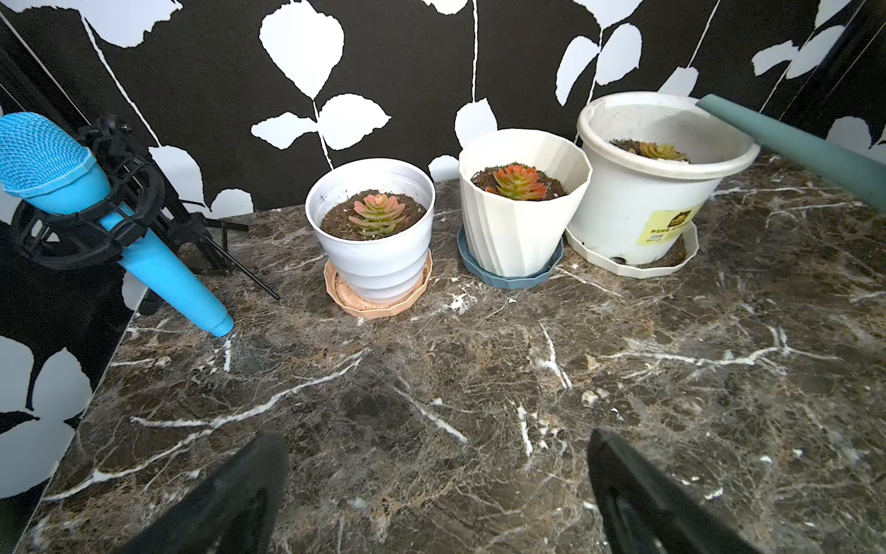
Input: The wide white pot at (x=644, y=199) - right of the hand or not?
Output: Yes.
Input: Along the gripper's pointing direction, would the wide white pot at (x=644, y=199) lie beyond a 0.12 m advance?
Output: Yes.
